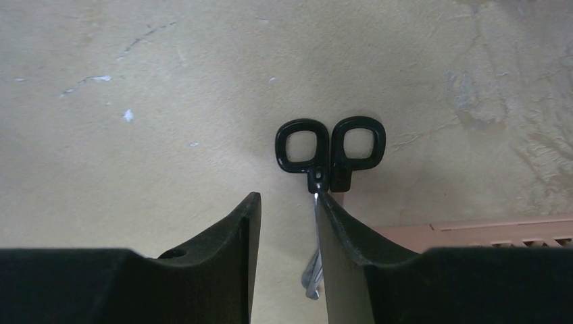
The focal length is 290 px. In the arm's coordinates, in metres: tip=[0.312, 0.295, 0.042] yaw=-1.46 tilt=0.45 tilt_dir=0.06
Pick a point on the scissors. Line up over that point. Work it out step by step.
Scissors: pixel (329, 168)
Where the gripper would land: (288, 171)
Error right in the picture ≈ 0.025 m
Error up in the picture ≈ 0.000 m
Picture right, in the arm's axes = (cos(yaw), sin(yaw)) = (cos(-1.46), sin(-1.46)) = (0.111, -0.994)
Picture up, in the arm's axes = (-sin(yaw), cos(yaw)) = (0.994, 0.111)
Move = error right · picture right + error up · picture up = 0.025 · (0.111, -0.994) + 0.000 · (0.994, 0.111) = (0.003, -0.025) m
Goal = tip + move = (0.312, 0.295) + (0.003, -0.025) = (0.315, 0.270) m
Length of the move = √(0.003² + (-0.025)²) = 0.025 m
Lined up already (within 0.02 m)? 0.025 ≥ 0.02, so no
